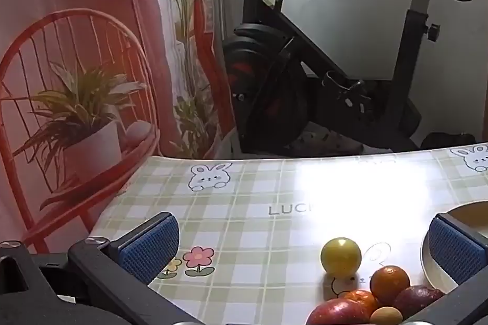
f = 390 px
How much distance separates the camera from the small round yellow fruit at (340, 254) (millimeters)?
Estimated at 404 mm.

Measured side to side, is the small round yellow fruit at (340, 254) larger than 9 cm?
No.

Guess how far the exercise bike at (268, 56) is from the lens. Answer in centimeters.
Close to 136 cm.

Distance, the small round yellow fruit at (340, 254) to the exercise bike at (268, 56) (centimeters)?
About 104 cm.

